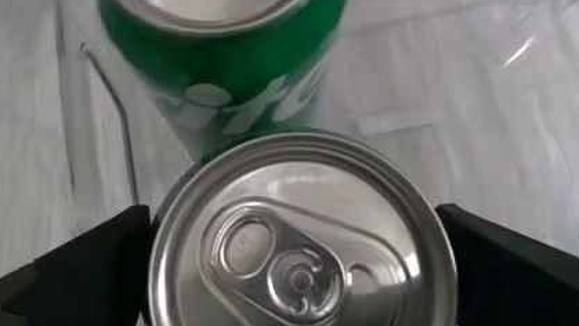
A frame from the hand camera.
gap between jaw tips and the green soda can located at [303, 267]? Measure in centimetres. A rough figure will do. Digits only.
3
